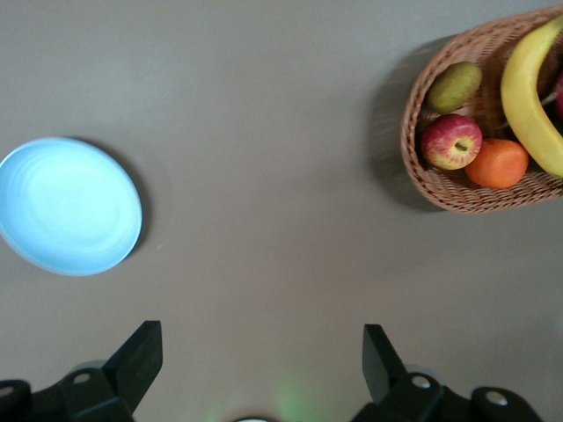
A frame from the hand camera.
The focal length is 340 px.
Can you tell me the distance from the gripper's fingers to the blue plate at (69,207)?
I'd put it at 0.450 metres.

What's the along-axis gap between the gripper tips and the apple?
That'd be 0.276 metres.

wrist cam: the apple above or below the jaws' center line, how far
Roughly 0.132 metres up.

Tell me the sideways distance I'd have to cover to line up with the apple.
Approximately 0.221 metres to the right.

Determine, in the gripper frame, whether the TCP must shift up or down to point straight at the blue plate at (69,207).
Shift up.

